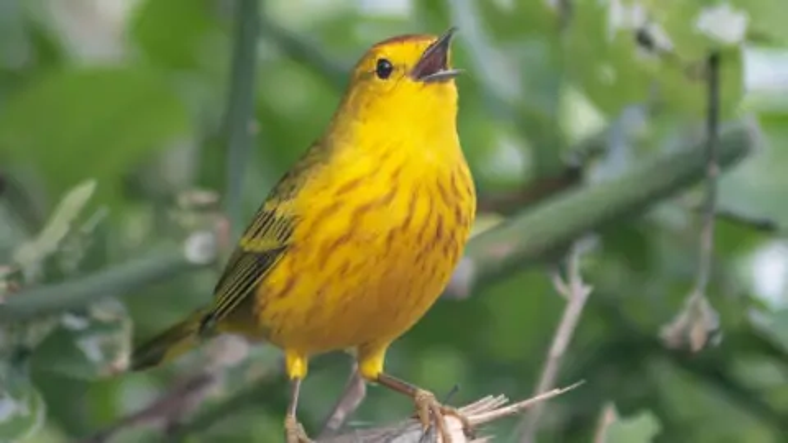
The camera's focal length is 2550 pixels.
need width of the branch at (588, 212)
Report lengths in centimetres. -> Around 1.1 centimetres across.
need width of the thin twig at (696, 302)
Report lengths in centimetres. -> Around 0.3 centimetres across.
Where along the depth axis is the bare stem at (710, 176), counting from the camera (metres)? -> It's roughly 0.675 metres from the lens.
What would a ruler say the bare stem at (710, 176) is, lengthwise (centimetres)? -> Around 6.3 centimetres long.
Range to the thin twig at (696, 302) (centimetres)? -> The camera is 65.5 centimetres from the thin twig at (696, 302).
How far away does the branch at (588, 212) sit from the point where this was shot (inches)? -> 26.6 inches, roughly.
